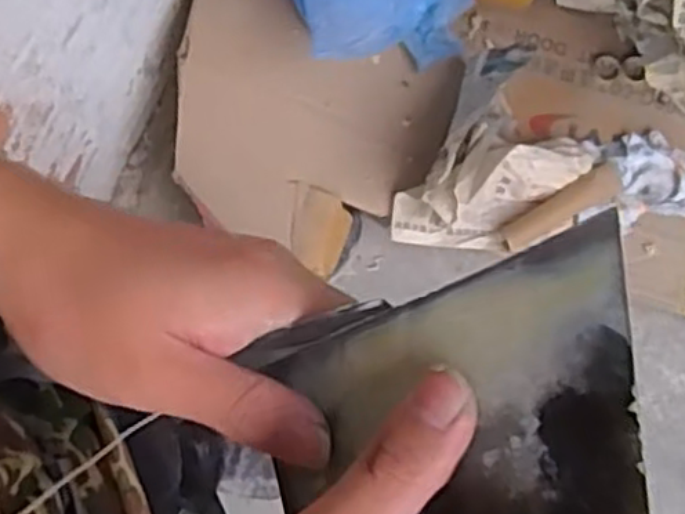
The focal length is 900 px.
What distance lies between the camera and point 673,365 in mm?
1354

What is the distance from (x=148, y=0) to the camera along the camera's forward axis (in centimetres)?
119.1

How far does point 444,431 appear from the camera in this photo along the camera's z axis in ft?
0.797

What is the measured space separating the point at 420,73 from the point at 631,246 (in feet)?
1.322

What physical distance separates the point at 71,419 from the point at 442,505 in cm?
31.8

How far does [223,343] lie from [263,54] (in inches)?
41.41

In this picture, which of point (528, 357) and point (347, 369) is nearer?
point (528, 357)

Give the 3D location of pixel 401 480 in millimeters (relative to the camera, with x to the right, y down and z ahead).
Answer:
(16, 59, 240)

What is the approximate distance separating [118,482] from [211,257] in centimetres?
29.5

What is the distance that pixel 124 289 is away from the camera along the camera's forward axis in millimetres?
273

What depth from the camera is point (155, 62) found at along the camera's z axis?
4.296ft

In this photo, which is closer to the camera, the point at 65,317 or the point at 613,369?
the point at 613,369

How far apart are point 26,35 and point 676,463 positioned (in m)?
1.089

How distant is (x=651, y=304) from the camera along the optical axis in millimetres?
1327

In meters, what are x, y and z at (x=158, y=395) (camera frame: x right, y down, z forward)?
(-0.056, 0.042, 0.277)

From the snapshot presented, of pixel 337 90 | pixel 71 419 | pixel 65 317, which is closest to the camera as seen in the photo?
pixel 65 317

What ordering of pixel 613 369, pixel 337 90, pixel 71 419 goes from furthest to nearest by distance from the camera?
pixel 337 90
pixel 71 419
pixel 613 369

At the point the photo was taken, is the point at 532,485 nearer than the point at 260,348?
Yes

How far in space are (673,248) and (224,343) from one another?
3.872 feet

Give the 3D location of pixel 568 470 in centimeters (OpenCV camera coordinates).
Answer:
(5.7, 5.4, 22.9)

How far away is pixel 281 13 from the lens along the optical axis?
1271 millimetres

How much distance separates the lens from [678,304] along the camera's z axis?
1320 millimetres

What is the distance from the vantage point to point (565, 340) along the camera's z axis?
232mm
